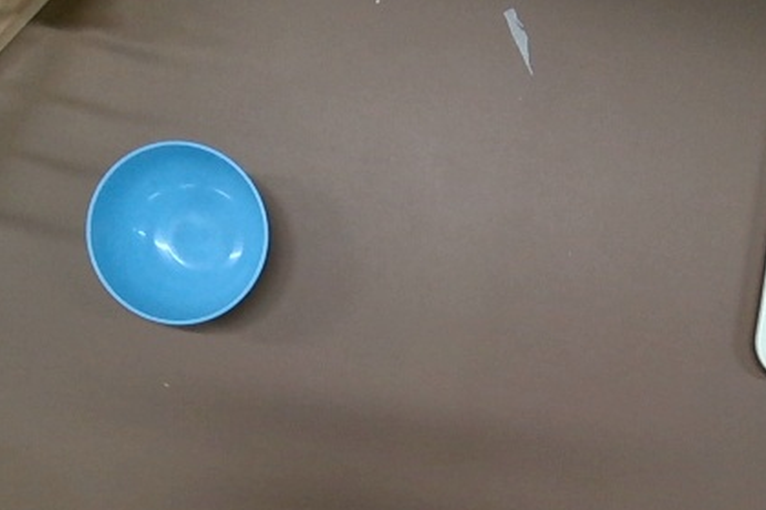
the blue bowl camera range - 21.7 inches.
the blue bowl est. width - 5.2 inches.
